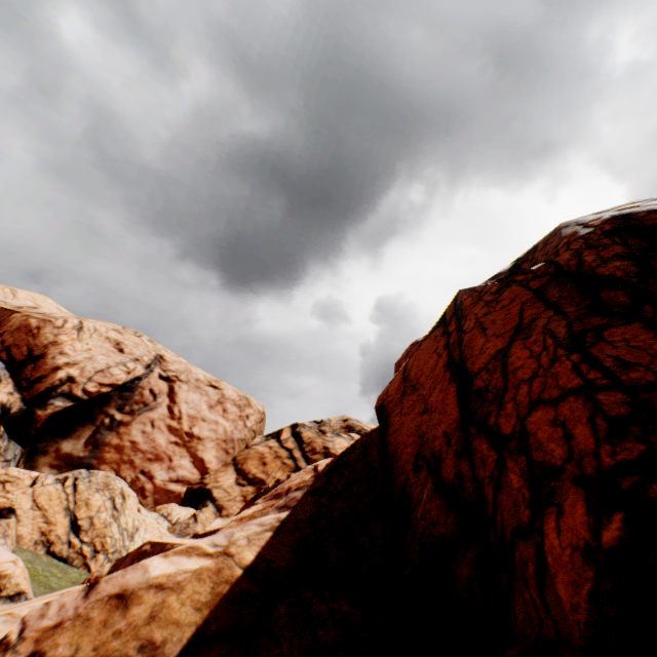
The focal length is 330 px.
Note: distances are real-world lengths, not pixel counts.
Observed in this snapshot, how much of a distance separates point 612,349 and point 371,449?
25.7ft

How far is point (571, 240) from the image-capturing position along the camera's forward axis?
985 centimetres

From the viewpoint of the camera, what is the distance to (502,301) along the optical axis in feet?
32.8

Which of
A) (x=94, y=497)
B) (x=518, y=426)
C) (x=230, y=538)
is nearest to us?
(x=518, y=426)

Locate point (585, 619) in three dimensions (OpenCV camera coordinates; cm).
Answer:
(343, 389, 439)

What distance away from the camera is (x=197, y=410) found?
36.9 metres

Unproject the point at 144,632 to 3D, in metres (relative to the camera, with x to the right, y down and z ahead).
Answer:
(-3.50, 5.78, 6.24)

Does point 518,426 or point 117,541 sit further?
point 117,541

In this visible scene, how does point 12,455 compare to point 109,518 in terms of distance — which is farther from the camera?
point 12,455

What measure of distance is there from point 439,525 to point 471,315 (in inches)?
248

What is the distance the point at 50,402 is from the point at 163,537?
2129cm

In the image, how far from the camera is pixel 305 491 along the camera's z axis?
36.1ft

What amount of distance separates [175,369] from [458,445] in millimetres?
36150

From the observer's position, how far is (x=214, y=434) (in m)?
36.7

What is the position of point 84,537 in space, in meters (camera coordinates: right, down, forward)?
(-13.58, 11.64, 18.30)

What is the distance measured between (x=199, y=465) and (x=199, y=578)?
30182mm

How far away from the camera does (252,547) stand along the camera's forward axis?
8.23 meters

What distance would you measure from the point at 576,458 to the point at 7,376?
37.1 m

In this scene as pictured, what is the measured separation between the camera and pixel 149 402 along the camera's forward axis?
113 feet

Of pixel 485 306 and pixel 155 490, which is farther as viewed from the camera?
pixel 155 490

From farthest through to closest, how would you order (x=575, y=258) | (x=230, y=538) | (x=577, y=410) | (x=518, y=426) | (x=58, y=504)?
(x=58, y=504) > (x=575, y=258) > (x=230, y=538) > (x=518, y=426) > (x=577, y=410)

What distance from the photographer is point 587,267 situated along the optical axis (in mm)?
8500

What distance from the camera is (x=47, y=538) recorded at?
1742 cm
